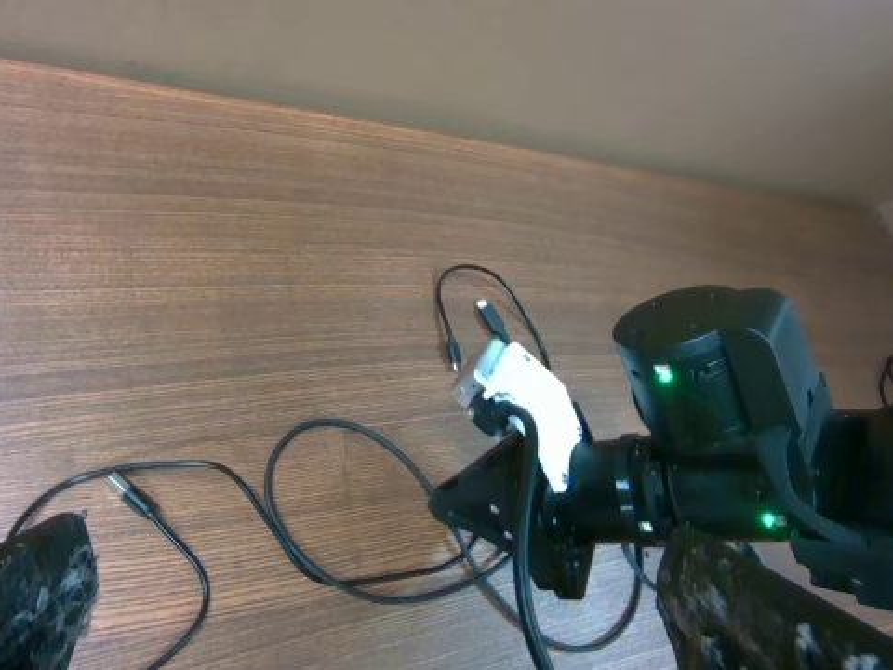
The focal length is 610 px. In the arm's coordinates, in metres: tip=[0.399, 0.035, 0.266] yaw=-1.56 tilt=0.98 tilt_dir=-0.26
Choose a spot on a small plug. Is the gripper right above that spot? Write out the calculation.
Small plug: pixel (136, 499)
Where the gripper would land: (189, 613)
Error right in the image ≈ -0.037 m
Error up in the image ≈ 0.057 m
Image right, in the arm's axes = (cos(yaw), sin(yaw)) = (cos(-1.56), sin(-1.56)) = (0.011, -1.000)
Image up, in the arm's axes = (-sin(yaw), cos(yaw)) = (1.000, 0.011)
Move = error right * image right + error up * image up = -0.037 * (0.011, -1.000) + 0.057 * (1.000, 0.011) = (0.057, 0.038) m
Target = tip + move = (0.399, 0.035) + (0.057, 0.038) = (0.456, 0.073) m
Length of the move = sqrt(0.057^2 + 0.038^2) = 0.069 m
Lined up (within 0.02 m)? 0.069 >= 0.02, so no
